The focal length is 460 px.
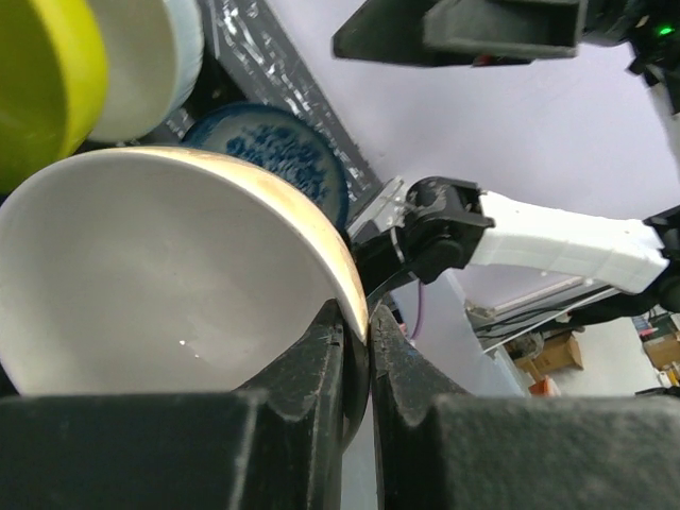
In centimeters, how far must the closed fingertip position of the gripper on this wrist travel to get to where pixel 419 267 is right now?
30.2

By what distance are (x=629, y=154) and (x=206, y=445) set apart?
0.748 meters

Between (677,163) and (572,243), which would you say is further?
(572,243)

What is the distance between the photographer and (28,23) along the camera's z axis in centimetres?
16.4

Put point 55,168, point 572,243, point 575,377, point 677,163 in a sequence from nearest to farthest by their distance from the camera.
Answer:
1. point 55,168
2. point 677,163
3. point 572,243
4. point 575,377

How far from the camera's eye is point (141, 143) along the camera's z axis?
33.7cm

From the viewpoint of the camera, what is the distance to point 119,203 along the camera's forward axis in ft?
0.471

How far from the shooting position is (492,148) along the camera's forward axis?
68.3 centimetres

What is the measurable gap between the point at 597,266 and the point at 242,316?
0.408 metres

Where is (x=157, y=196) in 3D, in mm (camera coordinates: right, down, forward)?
(-56, -18, 144)

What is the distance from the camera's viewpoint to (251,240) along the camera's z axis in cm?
15.9

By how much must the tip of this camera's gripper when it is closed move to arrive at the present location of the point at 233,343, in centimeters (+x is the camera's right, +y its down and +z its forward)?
(-4.6, 1.4, 2.7)

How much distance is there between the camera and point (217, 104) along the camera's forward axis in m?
0.343

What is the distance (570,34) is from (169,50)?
19.4 centimetres

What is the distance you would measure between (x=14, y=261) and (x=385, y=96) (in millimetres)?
635

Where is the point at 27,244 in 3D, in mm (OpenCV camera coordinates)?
(-92, -3, 140)

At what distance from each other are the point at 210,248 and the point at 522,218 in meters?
0.354

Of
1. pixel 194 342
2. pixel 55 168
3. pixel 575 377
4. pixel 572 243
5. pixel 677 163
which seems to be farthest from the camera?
pixel 575 377

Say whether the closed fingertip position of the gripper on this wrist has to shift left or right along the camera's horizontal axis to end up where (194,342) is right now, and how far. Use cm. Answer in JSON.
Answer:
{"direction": "left", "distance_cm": 6.1}

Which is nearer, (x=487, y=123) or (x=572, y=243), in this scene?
(x=572, y=243)

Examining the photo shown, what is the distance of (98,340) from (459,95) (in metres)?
0.626

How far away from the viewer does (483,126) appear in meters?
0.674

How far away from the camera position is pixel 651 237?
45.5cm

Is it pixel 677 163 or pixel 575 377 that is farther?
pixel 575 377

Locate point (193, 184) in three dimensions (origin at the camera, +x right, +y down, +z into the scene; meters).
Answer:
(-0.044, -0.021, 0.142)

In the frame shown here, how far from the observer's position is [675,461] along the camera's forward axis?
1.15 inches

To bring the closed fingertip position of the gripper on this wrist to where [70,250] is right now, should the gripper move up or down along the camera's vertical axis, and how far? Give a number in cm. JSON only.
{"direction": "up", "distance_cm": 2.1}
